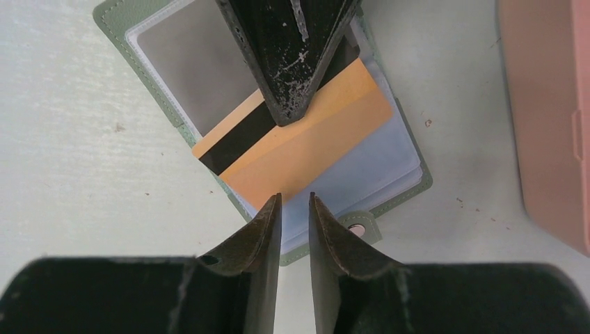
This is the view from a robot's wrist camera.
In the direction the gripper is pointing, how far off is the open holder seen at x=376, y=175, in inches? 0.6 in
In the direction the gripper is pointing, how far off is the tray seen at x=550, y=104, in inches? 1.1 in
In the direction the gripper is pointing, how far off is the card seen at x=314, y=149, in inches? 0.7 in
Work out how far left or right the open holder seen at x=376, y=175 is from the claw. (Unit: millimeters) 43 mm right
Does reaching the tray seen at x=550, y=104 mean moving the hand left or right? right
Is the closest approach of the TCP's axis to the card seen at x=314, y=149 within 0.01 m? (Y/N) N
